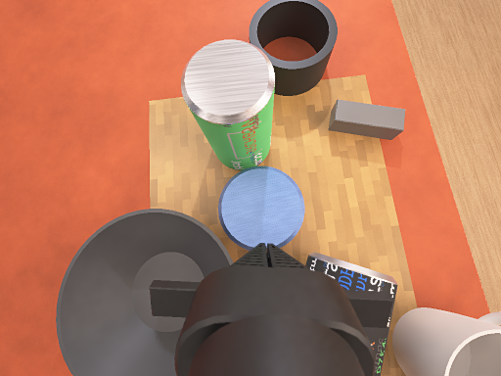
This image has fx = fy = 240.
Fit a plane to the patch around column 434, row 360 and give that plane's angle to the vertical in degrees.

Around 2 degrees

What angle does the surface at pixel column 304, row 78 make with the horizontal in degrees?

Around 90 degrees

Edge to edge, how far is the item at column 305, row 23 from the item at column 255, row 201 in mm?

Around 101 mm

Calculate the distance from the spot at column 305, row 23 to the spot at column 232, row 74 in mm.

Around 185 mm

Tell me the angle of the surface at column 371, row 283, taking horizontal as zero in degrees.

Around 7 degrees

